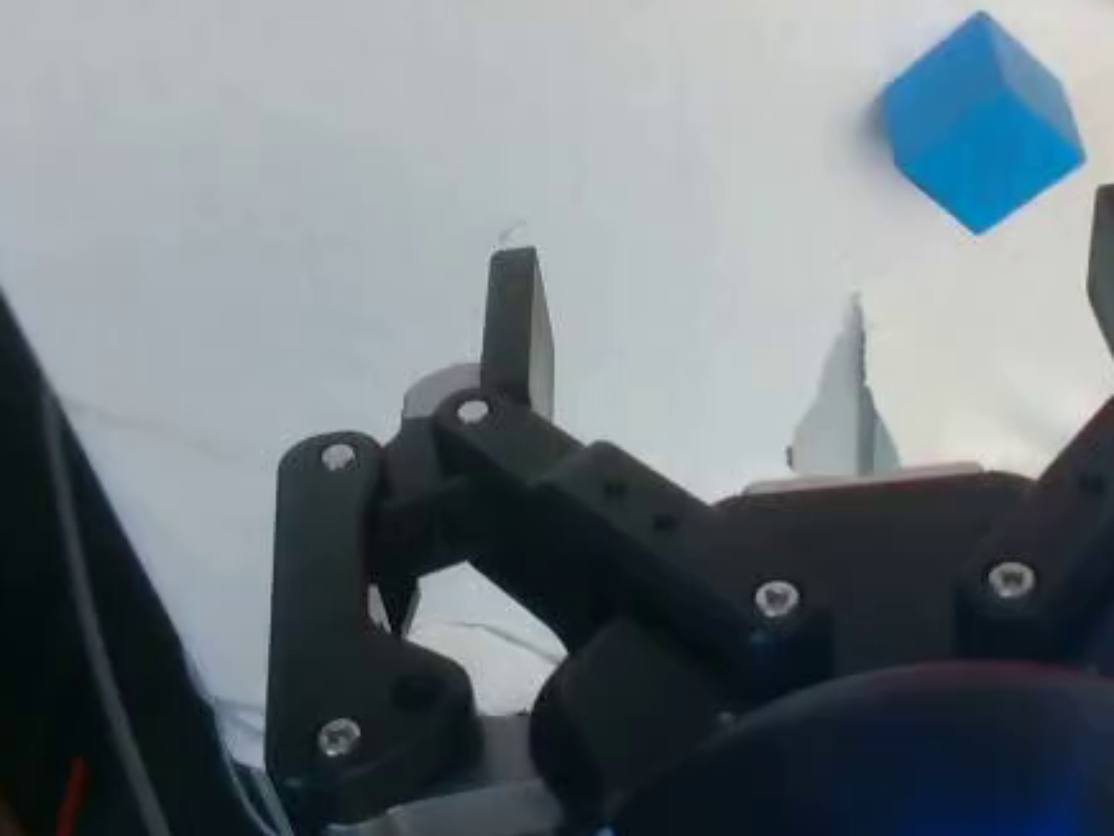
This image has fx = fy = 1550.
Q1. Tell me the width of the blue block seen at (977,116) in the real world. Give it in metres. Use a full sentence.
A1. From the image, the width of the blue block seen at (977,116) is estimated at 0.067m.

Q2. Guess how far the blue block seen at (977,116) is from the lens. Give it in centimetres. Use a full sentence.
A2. Looking through the camera, the blue block seen at (977,116) is about 55.0cm away.

